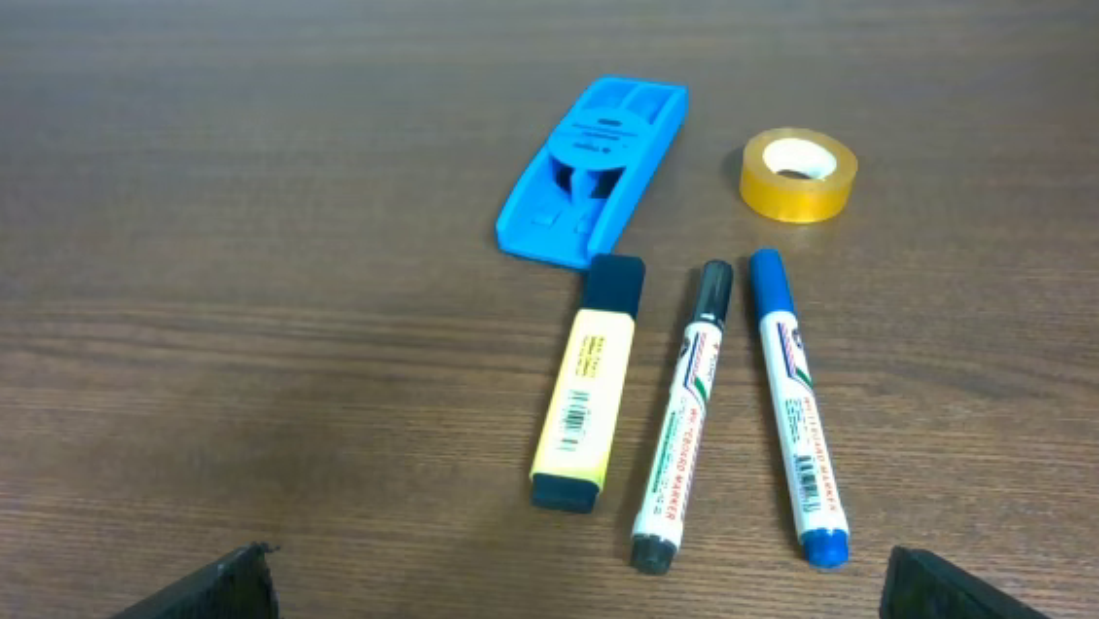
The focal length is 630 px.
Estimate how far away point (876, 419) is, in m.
0.241
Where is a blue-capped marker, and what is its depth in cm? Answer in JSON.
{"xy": [821, 526], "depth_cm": 20.0}
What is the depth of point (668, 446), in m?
0.223
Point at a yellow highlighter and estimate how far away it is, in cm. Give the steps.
Position in the image: (576, 438)
Endpoints: (558, 375), (621, 389)
Span in pixels = √((621 − 558)² + (389 − 375)²) = 65 px
Physical span ≈ 2.4 cm
Distance from the camera = focal length × physical span ÷ span in pixels = 630 × 2.4 ÷ 65 = 23.3 cm
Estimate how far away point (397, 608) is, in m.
0.207
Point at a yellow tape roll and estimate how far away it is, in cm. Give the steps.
Position in the image: (806, 197)
Endpoints: (741, 169), (853, 182)
Span in pixels = √((853 − 741)² + (182 − 169)²) = 113 px
Physical span ≈ 5.4 cm
Distance from the camera = focal length × physical span ÷ span in pixels = 630 × 5.4 ÷ 113 = 30.1 cm
